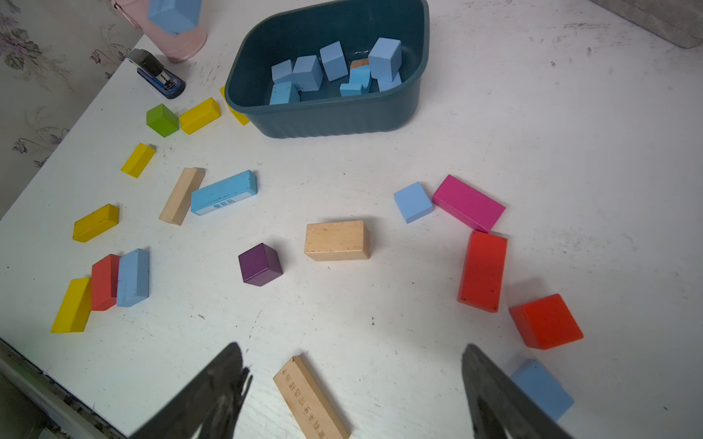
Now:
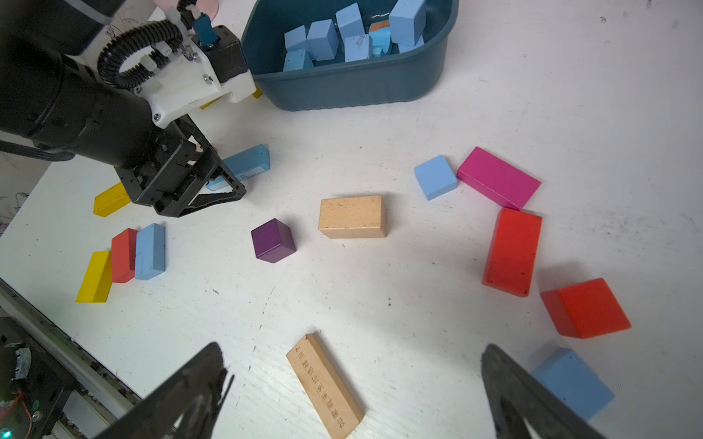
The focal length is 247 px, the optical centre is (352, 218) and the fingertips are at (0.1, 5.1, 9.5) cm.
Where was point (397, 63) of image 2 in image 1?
[377, 100]
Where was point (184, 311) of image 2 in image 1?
[168, 337]
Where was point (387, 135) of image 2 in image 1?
[368, 162]
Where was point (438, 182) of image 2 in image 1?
[415, 206]
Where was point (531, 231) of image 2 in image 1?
[499, 252]
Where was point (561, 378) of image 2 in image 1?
[529, 387]
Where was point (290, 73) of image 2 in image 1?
[278, 106]
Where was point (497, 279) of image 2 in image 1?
[470, 297]
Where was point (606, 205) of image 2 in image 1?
[562, 226]
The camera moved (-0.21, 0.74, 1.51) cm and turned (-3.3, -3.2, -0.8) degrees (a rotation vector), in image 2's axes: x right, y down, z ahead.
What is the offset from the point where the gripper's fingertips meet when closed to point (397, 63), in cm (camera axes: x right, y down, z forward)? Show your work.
In image 1: (377, 100)
Lens distortion: small, but non-square pixels can throw off triangulation
Depth ≈ 23.1 cm
Right of the camera ≈ 4.2 cm
Down from the camera ≈ -13.5 cm
From the fingertips = (right, down, depth) − fingertips = (4.2, -13.5, 23.1) − (0.1, 5.1, 9.5) = (4.1, -18.6, 13.6) cm
Between the fingers? no
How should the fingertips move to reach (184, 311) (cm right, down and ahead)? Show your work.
In image 1: (168, 337)
Lens distortion: small
Corrected for the turn = (168, 337) rotated by (3.3, 3.2, 0.8) degrees = (191, 314)
Shift in x = 191 − 184 = 7 px, too small to triangulate
Depth ≈ 27.7 cm
Right of the camera ≈ -18.8 cm
Down from the camera ≈ 9.8 cm
From the fingertips = (right, down, depth) − fingertips = (-18.8, 9.8, 27.7) − (0.1, 5.1, 9.5) = (-18.9, 4.7, 18.2) cm
Between the fingers? no
